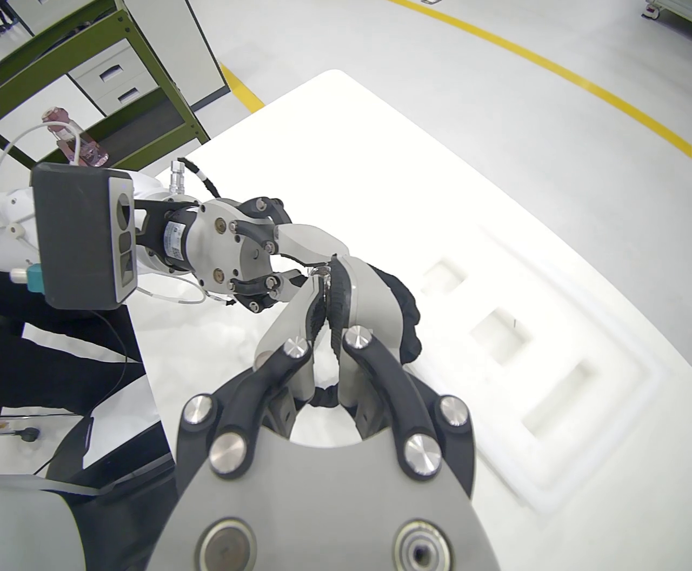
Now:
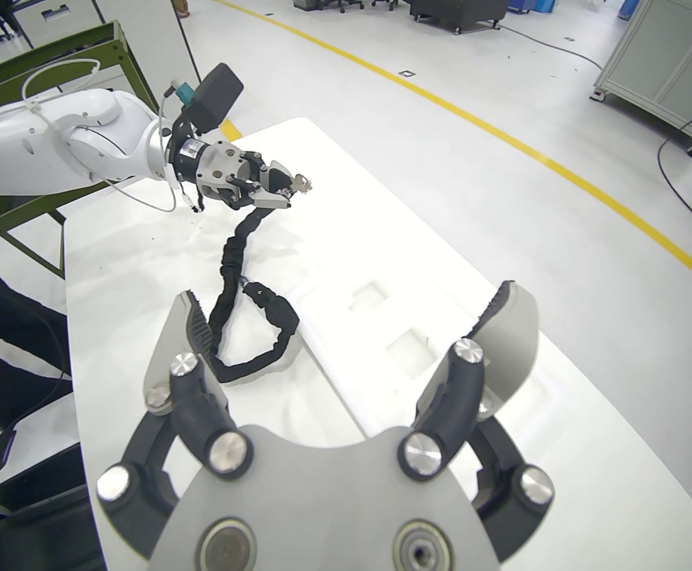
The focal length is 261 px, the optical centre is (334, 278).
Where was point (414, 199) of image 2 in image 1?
[452, 150]
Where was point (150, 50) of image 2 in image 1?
[149, 16]
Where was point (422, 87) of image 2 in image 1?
[451, 14]
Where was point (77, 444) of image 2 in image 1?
[154, 426]
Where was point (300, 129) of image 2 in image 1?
[334, 84]
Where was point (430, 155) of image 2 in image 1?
[466, 96]
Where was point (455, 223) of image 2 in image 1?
[500, 173]
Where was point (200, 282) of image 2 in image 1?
hidden
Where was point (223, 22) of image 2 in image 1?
out of view
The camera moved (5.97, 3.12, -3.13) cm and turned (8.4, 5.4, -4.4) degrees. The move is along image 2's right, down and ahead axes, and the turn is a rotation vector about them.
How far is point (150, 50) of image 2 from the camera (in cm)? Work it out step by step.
Same point in image 1: (149, 16)
Lens distortion: too large to triangulate
Depth by eye ≈ 144.5 cm
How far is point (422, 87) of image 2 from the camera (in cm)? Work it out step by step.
Same point in image 1: (451, 14)
Lens distortion: too large to triangulate
Depth by eye ≈ 205.5 cm
